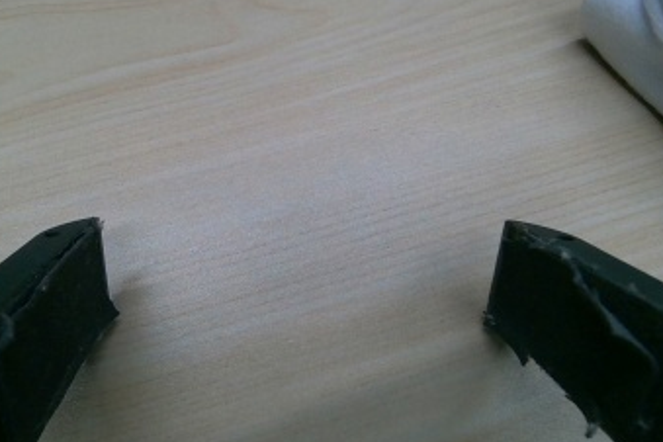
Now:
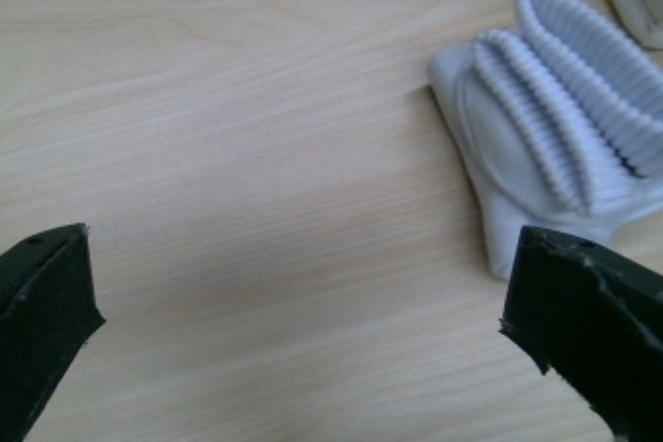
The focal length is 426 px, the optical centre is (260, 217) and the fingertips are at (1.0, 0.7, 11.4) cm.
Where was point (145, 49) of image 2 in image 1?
[205, 22]
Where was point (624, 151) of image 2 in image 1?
out of view
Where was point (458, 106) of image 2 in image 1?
[649, 40]
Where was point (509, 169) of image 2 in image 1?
out of view
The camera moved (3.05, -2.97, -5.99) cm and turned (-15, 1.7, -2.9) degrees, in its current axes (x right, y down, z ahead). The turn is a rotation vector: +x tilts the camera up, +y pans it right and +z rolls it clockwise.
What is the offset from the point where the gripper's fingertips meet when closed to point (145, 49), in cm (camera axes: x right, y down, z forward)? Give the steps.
Match in image 1: (205, 22)
Lens distortion: small
With the camera's turn undone = (205, 22) rotated by (15, -1.7, 2.9) degrees = (196, -140)
Shift in y = -140 - 49 = -189 px
Pixels from centre = -140 - 217 = -357 px
Depth = (focal length · move down - pixels from centre · move ahead) / shift = (426 · (-2.97) - (-357) · (-5.99)) / (-189) = (-1265.22 - 2138.43) / (-189) = -3403.65 / (-189) = 18.0 cm
Right of the camera = (x - centre x) · depth / focal length = (145 - 260) · 18.0 / 426 = -4.9 cm
Down from the camera = (y - centre y) · depth / focal length = (49 - 217) · 18.0 / 426 = -7.1 cm
From the fingertips = (right, down, depth) - fingertips = (-4.9, -7.1, 18.0) - (1.0, 0.7, 11.4) = (-5.9, -7.8, 6.6) cm
Between the fingers? no
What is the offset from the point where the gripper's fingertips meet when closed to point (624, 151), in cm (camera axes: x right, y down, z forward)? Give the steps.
Match in image 1: out of view, so can't triangulate
Estimated depth ≈ 12.9 cm
Right of the camera ≈ 11.2 cm
Down from the camera ≈ -2.0 cm
From the fingertips = (right, down, depth) - fingertips = (11.2, -2.0, 12.9) - (1.0, 0.7, 11.4) = (10.2, -2.7, 1.5) cm
Between the fingers? no
